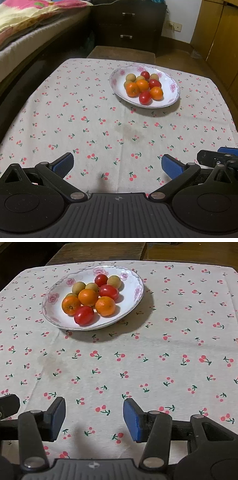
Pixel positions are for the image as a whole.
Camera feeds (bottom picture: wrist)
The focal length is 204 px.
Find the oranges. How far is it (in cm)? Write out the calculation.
Location: (105, 306)
Edge pixels: (97, 301), (115, 312)
Span in the image = √((115 - 97)² + (312 - 301)²) = 21 px
True span ≈ 3.4 cm
Distance = focal length · true span / span in the image = 204 · 3.4 / 21 = 33.0 cm
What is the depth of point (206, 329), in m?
0.282
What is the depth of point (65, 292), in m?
0.397
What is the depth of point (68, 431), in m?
0.246
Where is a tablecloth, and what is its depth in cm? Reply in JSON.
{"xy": [173, 334], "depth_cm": 29.3}
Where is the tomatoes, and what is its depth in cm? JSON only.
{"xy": [84, 315], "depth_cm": 32.6}
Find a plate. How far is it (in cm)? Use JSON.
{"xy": [134, 302], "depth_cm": 32.6}
